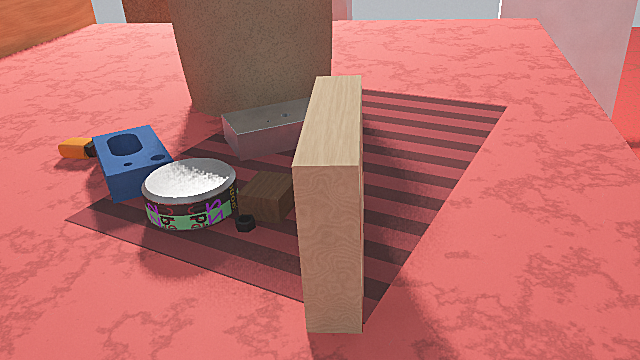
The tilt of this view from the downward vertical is 62 deg.
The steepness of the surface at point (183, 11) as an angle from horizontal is 89 deg.
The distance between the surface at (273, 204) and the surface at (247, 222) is 2.7 cm.
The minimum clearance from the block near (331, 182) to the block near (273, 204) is 2.5 cm.
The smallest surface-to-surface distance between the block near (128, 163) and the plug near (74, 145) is 0.7 cm.
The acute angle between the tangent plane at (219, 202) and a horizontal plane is 90 deg.
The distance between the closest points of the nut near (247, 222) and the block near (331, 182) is 5.7 cm.
